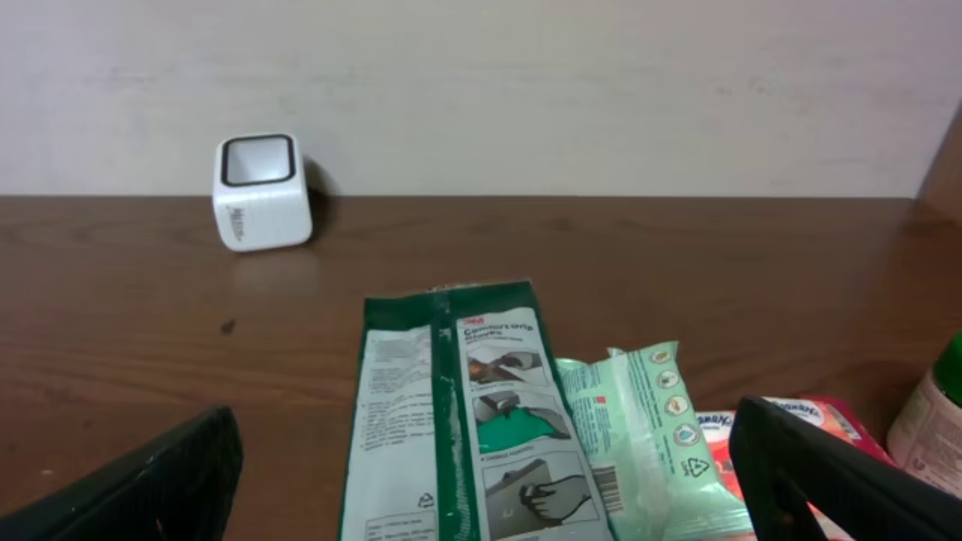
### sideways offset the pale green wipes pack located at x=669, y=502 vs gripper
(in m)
0.089 to the right

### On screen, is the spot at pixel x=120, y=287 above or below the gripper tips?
above

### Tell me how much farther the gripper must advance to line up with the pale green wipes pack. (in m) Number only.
0.088

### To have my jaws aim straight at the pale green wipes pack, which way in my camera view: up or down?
down

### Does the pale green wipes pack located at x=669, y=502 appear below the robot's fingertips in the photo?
yes

